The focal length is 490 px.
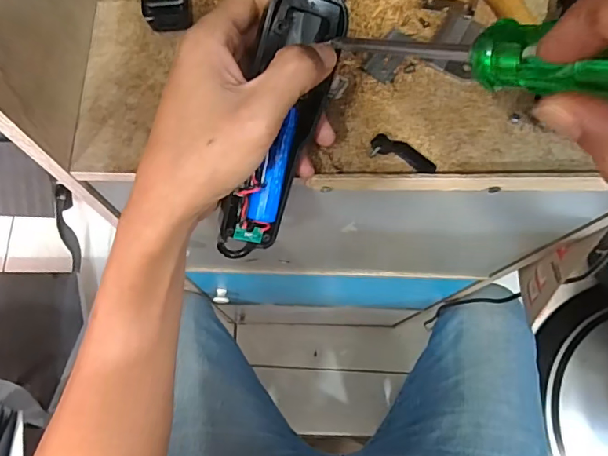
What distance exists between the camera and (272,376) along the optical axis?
1141 mm

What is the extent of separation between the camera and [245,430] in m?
0.56

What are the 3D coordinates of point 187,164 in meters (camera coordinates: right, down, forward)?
(-0.060, -0.032, 0.245)

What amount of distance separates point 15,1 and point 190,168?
0.12m

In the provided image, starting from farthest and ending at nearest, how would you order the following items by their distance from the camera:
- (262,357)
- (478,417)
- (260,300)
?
(262,357), (260,300), (478,417)

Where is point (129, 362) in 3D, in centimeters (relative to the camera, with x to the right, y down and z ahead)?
(-10.6, 8.1, 28.6)

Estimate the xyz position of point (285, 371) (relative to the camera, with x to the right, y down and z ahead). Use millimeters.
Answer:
(-44, 339, 1141)

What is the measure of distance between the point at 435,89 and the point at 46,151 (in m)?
0.25

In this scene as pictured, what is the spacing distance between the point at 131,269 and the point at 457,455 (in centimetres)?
44.3

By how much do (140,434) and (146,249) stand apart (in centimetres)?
13.2

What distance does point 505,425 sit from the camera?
566 mm

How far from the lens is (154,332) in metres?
0.29

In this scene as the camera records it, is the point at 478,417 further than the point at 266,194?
Yes

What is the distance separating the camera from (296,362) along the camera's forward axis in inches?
44.91

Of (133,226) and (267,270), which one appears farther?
(267,270)

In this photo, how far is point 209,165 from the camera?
0.24 metres

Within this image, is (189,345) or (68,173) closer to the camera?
(68,173)

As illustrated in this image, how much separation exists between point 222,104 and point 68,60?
133mm

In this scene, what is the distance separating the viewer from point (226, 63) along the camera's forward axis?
0.25 meters

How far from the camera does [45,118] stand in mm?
275

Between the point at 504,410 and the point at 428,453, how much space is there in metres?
0.11

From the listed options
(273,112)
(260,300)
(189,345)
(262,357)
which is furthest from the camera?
(262,357)

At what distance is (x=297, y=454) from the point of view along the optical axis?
0.55 meters
